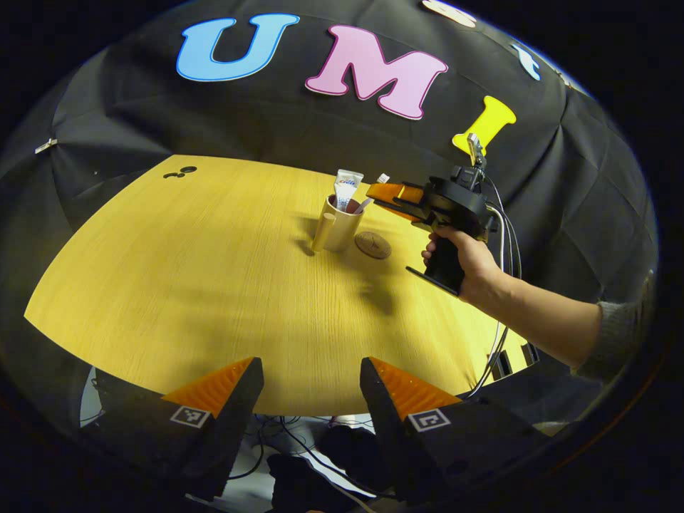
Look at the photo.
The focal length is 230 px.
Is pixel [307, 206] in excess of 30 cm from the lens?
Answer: yep
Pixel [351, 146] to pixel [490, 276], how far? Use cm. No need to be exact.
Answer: 61
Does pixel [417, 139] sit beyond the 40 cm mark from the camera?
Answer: yep
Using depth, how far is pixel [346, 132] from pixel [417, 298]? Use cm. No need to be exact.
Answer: 56
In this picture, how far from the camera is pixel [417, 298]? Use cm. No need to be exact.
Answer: 45
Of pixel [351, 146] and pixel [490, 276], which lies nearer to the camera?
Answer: pixel [490, 276]
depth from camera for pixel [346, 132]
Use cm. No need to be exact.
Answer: 60
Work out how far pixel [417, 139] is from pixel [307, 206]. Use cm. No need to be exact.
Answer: 45
